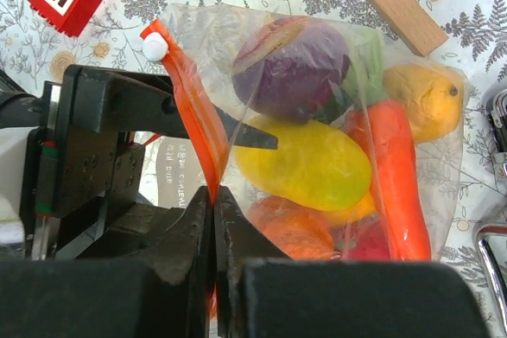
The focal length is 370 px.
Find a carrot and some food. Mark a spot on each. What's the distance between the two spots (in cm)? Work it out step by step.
Carrot: at (391, 154), depth ~ 23.8 cm
Food: at (313, 171), depth ~ 23.2 cm
Difference in the image plane ~ 5.3 cm
Depth difference = 23.8 - 23.2 = 0.6 cm
Total distance = sqrt(difference in the image plane**2 + depth difference**2) = sqrt(5.3**2 + 0.6**2) = 5.3 cm
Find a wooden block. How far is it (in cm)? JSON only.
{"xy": [417, 28], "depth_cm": 31.7}
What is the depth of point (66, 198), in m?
0.150
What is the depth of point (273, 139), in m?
0.224
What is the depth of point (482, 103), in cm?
31.2
